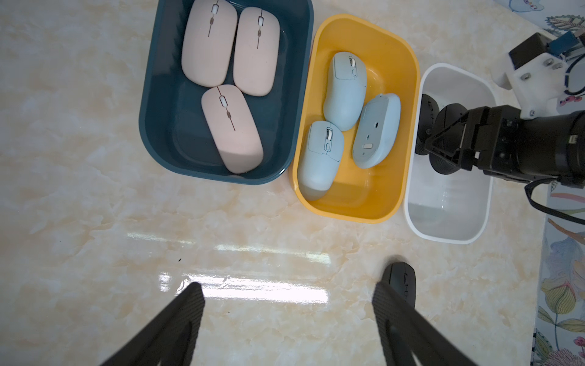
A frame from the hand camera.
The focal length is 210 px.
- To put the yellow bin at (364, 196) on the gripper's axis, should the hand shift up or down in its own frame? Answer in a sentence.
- To aim directly at the yellow bin at (364, 196), the end effector must shift, in its own frame, down.
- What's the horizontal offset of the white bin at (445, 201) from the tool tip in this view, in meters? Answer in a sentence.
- To line the gripper up with the white bin at (445, 201), it needs to move 0.288 meters right.
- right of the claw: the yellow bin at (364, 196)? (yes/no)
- Yes
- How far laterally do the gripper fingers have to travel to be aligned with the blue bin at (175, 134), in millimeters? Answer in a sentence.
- The lateral move that lines the hand up with the blue bin at (175, 134) is 148 millimeters left.
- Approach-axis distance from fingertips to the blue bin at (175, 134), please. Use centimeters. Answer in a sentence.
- Moving straight along its axis, the tool tip reaches the level of the blue bin at (175, 134) after 19.9 centimeters.
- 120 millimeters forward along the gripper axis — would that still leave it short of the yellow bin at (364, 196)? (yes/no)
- Yes
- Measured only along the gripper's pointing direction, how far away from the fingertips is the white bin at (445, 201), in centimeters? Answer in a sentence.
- The approach depth from the fingertips to the white bin at (445, 201) is about 25.8 centimeters.
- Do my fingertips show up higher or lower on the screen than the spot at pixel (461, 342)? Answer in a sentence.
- The fingertips are higher in the image.
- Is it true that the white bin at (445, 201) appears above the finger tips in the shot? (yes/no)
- Yes.
